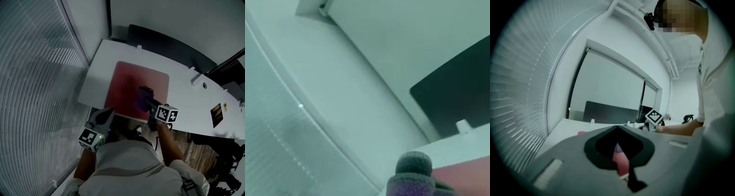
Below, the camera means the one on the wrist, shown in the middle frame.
**Checking: how far is the point at (417,64) from the point at (328,47) (m)? Number only.**
0.491

**Guess how far the point at (285,142) is from the lens. [m] Number only.**
0.524

**Can you measure the point at (285,142) to the point at (351,139) (m)? Number only.**
0.260

**Between the point at (448,47) and the point at (450,35), how far is it (m)? Number only.**
0.047

**what is the distance from camera to the point at (328,47) minus the distance to the point at (351,139)
[m] Number only.**
0.237

**Where along the depth axis is the point at (406,109), counting from the camera (m)? Number only.**
0.797

**Of the point at (450,35) and the point at (417,64), which one is farther from the camera?**
point at (417,64)

